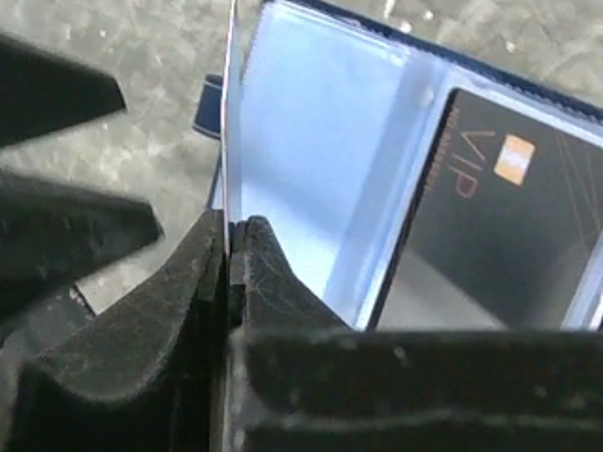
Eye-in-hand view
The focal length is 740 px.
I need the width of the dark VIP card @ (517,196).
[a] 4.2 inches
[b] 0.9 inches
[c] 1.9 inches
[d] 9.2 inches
c
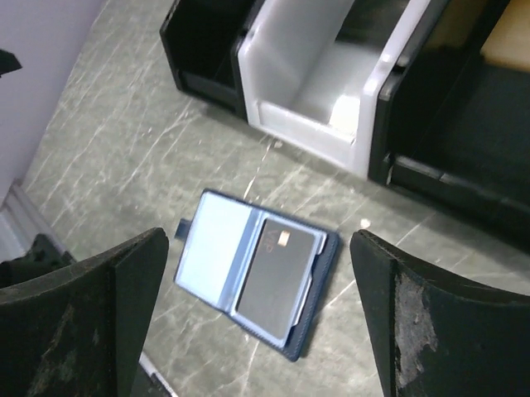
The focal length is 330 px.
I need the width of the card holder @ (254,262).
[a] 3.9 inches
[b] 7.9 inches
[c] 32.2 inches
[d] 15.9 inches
a
